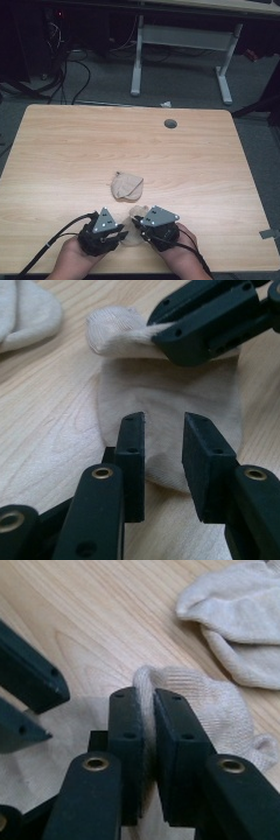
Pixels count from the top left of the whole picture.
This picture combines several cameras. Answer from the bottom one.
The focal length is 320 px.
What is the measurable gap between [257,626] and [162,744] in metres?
0.126

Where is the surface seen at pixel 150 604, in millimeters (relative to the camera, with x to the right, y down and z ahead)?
(7, -62, 206)

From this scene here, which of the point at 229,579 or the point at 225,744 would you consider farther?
the point at 229,579

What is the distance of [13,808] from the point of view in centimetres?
5.9

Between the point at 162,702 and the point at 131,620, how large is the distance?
0.380 feet

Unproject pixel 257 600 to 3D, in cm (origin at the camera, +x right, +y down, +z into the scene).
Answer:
(7.0, -6.0, 19.6)

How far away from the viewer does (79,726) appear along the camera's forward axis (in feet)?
0.396

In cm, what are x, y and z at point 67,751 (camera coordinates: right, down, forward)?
(-2.7, 1.9, 11.6)

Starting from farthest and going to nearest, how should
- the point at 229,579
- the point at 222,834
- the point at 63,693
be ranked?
the point at 229,579 > the point at 63,693 > the point at 222,834

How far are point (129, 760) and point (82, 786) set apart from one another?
16 millimetres

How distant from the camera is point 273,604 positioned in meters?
0.194

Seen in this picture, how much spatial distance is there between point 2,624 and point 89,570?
0.123 meters

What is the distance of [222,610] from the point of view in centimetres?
18.6

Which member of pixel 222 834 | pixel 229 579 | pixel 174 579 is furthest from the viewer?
pixel 174 579

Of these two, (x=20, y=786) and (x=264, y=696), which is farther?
(x=264, y=696)

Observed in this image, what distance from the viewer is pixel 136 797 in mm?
76

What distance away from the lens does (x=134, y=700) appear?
95 mm

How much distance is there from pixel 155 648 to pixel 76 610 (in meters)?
0.055

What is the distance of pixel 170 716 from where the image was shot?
0.271ft

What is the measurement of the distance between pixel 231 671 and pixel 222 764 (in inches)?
4.44

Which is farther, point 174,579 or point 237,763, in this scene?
point 174,579

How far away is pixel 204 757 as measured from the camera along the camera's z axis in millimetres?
73

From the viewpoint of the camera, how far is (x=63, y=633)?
181 millimetres
